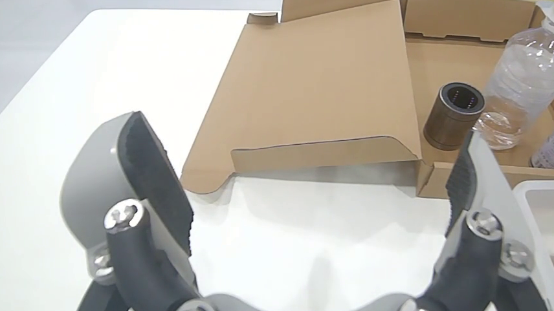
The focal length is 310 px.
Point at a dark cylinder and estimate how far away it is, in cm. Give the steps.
Position in the image: (459, 103)
Edge pixels: (437, 148), (469, 84)
Apparent span = √((469 - 437)² + (148 - 84)²) = 72 px
Real span ≈ 8.3 cm
Depth = focal length × real span / apparent span = 310 × 8.3 / 72 = 35.7 cm
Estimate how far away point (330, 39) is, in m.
0.472
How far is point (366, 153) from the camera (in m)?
0.290
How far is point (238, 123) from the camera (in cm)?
39.9
